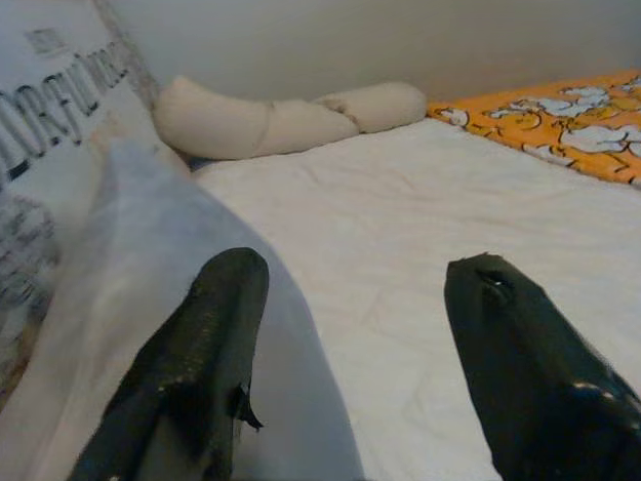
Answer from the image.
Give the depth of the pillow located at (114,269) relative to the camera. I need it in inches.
9.5 in

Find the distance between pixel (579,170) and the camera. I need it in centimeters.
80.5 cm

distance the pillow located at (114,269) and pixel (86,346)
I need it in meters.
0.055 m

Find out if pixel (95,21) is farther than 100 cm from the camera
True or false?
false

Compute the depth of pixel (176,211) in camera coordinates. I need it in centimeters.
30.5 cm

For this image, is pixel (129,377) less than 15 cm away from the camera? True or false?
true

